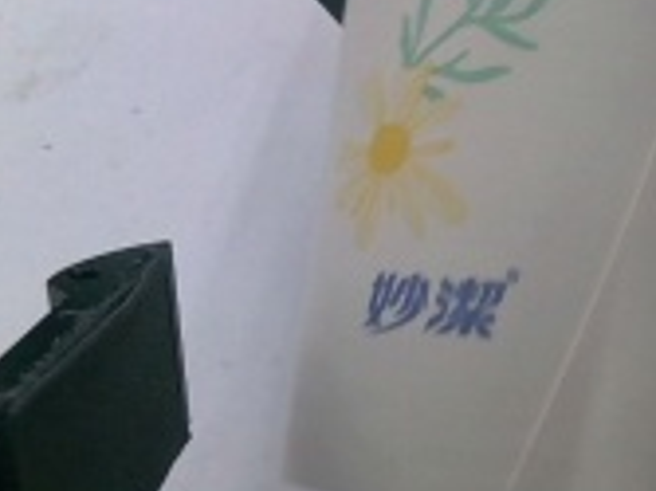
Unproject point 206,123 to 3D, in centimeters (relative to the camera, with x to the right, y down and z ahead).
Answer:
(-4.3, -4.4, 31.7)

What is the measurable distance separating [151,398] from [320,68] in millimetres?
250

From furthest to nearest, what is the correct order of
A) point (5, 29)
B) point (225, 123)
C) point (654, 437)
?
1. point (5, 29)
2. point (225, 123)
3. point (654, 437)

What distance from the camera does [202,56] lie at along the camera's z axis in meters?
0.34

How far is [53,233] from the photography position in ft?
0.94

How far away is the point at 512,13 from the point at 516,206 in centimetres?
2.2

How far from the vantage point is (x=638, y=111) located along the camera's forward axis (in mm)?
94

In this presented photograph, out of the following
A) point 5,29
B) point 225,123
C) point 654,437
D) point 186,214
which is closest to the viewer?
point 654,437

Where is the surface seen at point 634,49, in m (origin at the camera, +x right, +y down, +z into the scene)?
(0.035, -0.022, 0.095)

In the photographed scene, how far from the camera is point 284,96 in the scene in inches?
12.76

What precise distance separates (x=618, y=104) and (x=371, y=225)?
0.03 meters

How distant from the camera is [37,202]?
11.71 inches

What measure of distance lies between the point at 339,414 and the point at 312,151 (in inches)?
8.28

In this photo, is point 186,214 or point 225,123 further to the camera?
point 225,123

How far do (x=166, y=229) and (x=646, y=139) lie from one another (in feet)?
0.69

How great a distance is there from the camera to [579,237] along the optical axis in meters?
0.09

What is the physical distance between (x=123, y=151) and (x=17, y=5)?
0.357 feet

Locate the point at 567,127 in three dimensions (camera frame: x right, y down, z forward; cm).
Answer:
(2.7, -1.3, 9.4)

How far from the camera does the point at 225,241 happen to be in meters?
0.28

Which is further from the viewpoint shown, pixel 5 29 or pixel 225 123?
pixel 5 29

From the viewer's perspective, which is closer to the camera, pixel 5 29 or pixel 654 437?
pixel 654 437

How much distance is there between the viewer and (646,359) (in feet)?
0.30

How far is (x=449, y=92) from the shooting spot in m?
0.10
